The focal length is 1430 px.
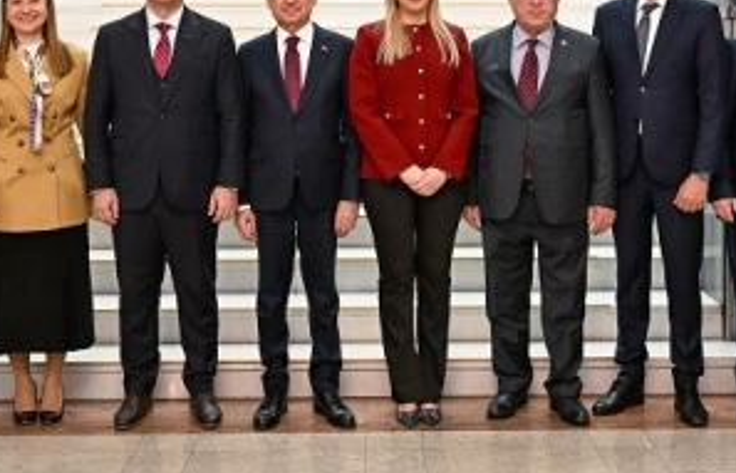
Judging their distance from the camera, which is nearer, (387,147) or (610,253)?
(387,147)

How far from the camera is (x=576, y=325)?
4.74 meters

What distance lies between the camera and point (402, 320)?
4633 mm

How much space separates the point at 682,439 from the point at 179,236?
67.7 inches

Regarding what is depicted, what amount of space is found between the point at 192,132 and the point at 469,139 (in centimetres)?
89

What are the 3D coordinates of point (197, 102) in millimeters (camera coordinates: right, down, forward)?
(-549, -431, 4600)

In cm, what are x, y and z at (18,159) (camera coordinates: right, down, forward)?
(-111, -25, 461)

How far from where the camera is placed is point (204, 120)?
462 centimetres

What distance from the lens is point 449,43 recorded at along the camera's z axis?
4512mm

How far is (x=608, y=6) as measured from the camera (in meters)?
4.72

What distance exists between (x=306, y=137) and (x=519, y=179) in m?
0.70

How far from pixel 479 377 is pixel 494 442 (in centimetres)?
56

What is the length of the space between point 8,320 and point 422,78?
5.04 ft

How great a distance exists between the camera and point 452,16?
24.8 feet

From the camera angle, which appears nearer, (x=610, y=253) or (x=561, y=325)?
(x=561, y=325)

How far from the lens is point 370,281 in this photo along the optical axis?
5.62 meters

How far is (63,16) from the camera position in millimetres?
7567

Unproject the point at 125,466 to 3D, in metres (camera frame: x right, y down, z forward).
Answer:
(-0.71, 0.67, 4.33)

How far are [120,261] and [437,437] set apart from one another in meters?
1.17

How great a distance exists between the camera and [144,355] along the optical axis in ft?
15.7
